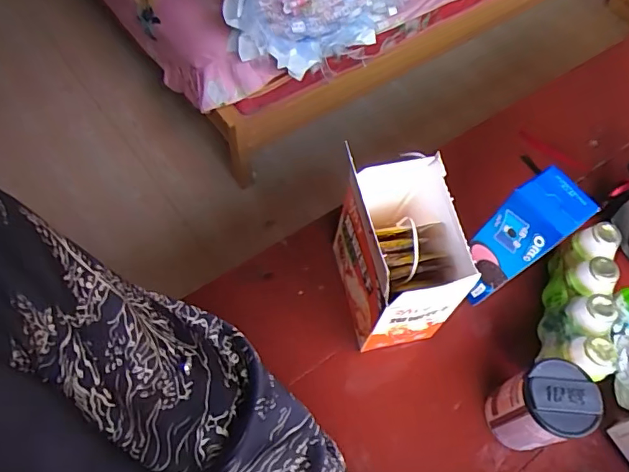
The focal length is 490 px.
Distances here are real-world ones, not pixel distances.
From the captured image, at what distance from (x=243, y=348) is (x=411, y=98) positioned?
5.913 ft

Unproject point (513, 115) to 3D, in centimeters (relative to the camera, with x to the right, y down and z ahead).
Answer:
(28.2, -17.0, 69.5)

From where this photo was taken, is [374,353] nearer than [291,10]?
Yes

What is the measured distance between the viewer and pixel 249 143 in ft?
4.936

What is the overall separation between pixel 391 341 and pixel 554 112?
0.451 m

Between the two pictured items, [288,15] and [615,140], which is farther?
[288,15]

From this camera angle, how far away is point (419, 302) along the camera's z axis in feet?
1.343

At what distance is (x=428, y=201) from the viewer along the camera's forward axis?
0.516 meters

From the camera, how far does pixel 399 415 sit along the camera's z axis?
50.3 centimetres

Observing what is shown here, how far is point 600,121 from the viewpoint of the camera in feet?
2.385

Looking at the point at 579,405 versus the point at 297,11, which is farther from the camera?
the point at 297,11

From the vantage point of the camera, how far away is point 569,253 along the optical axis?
1.781ft

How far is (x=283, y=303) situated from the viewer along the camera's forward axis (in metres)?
0.557

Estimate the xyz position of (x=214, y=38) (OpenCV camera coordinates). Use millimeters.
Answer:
(-254, -500, 1243)

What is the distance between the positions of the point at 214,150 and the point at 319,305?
1245mm

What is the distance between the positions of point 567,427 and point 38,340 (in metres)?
0.401

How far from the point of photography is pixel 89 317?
24.4cm

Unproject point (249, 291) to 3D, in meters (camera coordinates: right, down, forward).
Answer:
(-0.075, 0.064, 0.564)

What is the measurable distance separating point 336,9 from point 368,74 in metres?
0.420

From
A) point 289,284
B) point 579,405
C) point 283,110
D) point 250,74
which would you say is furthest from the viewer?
point 283,110

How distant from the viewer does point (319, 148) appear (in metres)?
1.692

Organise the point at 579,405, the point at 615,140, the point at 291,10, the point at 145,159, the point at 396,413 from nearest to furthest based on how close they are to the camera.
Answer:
1. the point at 579,405
2. the point at 396,413
3. the point at 615,140
4. the point at 291,10
5. the point at 145,159

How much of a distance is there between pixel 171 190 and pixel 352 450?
1.384m
